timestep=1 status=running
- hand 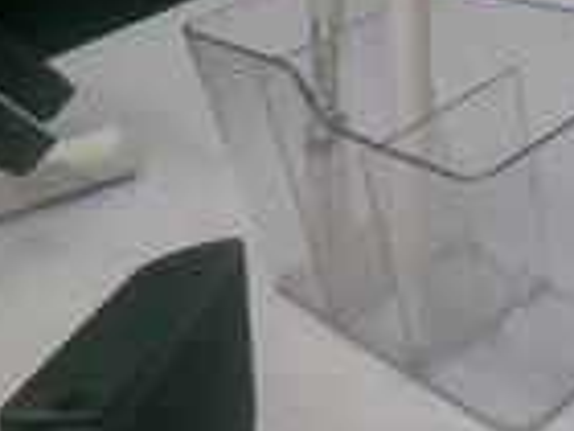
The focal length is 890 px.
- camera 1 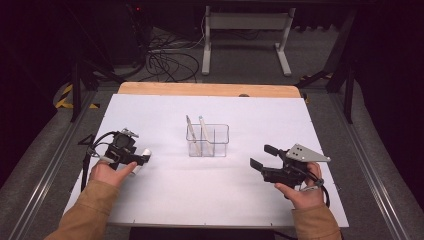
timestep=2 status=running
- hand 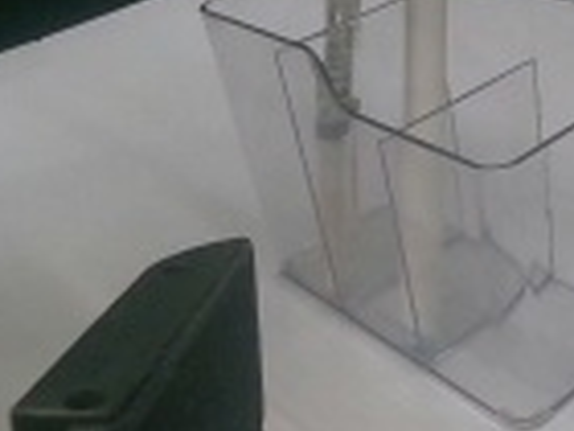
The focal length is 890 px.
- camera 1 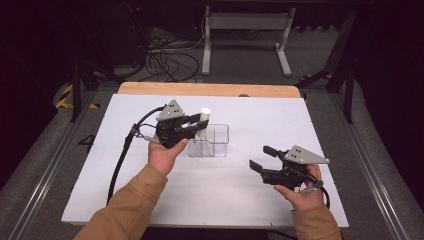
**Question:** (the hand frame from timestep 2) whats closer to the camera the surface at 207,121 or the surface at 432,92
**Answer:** The surface at 432,92.

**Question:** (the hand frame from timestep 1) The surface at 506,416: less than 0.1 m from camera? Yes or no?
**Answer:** No.

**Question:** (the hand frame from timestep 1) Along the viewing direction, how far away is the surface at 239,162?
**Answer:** 0.300 m.

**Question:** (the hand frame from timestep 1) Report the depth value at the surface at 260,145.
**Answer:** 0.278 m.

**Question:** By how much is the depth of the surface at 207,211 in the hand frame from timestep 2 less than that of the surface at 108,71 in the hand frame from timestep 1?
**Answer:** 0.188 m.

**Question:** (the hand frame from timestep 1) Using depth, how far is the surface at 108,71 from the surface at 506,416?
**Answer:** 0.394 m.

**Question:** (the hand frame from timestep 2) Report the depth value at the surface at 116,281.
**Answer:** 0.353 m.

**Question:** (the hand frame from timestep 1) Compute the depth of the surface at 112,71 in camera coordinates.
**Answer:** 0.569 m.

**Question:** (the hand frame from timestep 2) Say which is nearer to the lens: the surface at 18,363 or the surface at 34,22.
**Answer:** The surface at 18,363.

